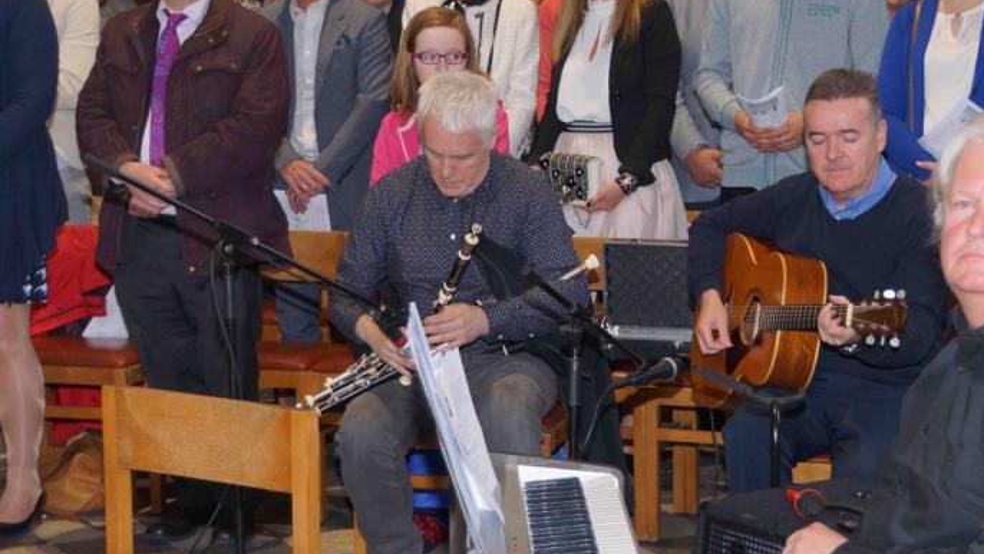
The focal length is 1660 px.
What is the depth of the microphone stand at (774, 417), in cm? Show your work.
Edge pixels: (691, 373), (805, 399)
Real span parallel to the image plane ~ 25.8 cm
Apparent span = sqrt((805 - 691)**2 + (399 - 373)**2) = 117 px
Distance from the camera = focal length * real span / apparent span = 1660 * 25.8 / 117 = 366.1 cm
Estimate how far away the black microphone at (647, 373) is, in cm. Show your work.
Edge pixels: (616, 380), (686, 366)
Real span parallel to the image plane ~ 15.0 cm
Apparent span = sqrt((686 - 616)**2 + (380 - 366)**2) = 71 px
Distance from the camera = focal length * real span / apparent span = 1660 * 15.0 / 71 = 350.7 cm
